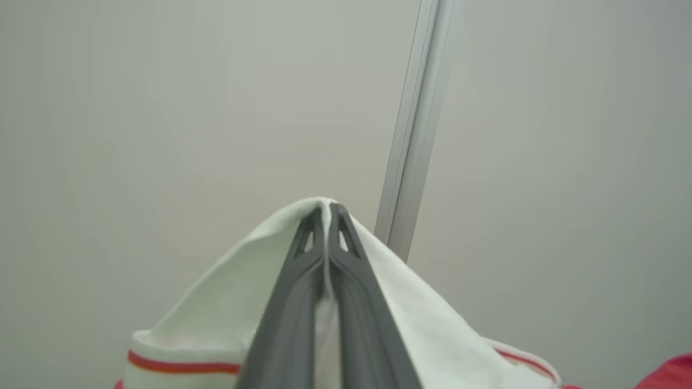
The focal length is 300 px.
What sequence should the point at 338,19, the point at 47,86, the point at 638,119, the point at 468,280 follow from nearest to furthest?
the point at 47,86
the point at 338,19
the point at 468,280
the point at 638,119

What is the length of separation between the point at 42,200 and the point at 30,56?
6.35 inches

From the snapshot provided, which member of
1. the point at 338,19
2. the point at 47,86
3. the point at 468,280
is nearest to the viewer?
the point at 47,86

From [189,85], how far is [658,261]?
3.059 ft

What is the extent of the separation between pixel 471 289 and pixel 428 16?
0.44 metres

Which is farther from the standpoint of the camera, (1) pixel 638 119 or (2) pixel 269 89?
(1) pixel 638 119

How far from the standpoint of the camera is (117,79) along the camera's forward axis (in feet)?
1.07

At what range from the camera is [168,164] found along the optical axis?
35.1cm

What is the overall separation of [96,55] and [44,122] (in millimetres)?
95

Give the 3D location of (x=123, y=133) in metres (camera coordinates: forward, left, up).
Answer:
(0.332, 0.261, 0.071)

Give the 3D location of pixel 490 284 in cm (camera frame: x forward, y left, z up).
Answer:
(52.9, -25.2, -15.8)

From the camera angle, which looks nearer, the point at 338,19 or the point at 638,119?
the point at 338,19

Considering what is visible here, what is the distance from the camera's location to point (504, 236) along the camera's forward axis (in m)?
0.53

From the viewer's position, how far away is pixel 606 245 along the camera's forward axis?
1.988 feet

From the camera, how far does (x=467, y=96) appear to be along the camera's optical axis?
0.48 meters

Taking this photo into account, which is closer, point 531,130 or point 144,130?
point 144,130

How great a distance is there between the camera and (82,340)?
0.34 meters

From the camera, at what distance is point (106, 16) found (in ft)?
1.05

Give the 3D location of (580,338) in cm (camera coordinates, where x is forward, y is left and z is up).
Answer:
(61.7, -48.4, -29.8)

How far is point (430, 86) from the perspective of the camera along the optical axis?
17.40 inches

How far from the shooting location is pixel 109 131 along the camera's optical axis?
328mm

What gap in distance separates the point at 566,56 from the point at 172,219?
0.67 m

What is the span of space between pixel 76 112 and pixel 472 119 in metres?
0.54
